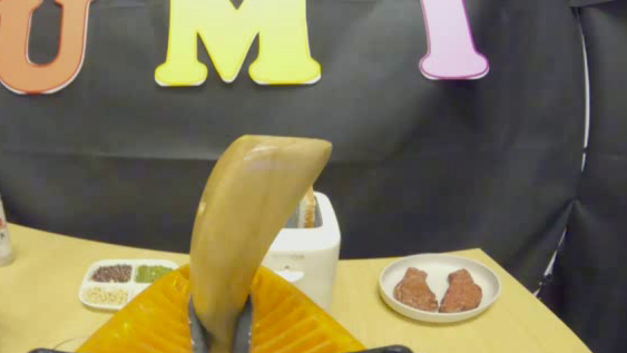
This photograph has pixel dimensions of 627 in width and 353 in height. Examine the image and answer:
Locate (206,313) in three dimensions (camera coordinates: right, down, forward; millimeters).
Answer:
(-29, 49, 100)

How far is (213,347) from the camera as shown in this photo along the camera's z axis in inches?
3.74

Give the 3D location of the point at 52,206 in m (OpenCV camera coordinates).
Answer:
(-0.601, 0.106, 0.685)

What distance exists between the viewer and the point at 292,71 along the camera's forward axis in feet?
2.365

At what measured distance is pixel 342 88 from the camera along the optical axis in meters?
0.733

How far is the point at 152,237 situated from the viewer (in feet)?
2.438

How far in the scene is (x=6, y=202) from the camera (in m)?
0.661

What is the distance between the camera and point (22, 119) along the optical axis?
0.626 m

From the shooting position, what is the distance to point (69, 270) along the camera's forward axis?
50.6 centimetres

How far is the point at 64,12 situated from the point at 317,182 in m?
0.739

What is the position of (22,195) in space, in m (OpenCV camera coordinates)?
(-0.691, 0.084, 0.664)

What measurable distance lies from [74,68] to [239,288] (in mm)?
785

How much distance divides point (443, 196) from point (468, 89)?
0.278m

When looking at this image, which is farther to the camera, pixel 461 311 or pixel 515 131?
pixel 515 131

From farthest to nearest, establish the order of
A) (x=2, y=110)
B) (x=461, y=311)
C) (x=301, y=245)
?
(x=2, y=110) → (x=461, y=311) → (x=301, y=245)

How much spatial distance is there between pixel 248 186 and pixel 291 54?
0.686m

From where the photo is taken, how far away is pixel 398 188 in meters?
0.795

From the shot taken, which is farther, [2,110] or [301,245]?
[2,110]

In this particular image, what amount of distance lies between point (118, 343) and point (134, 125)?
706 millimetres

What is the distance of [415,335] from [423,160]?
1.483 feet

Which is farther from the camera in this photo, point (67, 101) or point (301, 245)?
point (67, 101)

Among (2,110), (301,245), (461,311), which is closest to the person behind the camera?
(301,245)

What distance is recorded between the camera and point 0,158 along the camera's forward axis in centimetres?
63.3
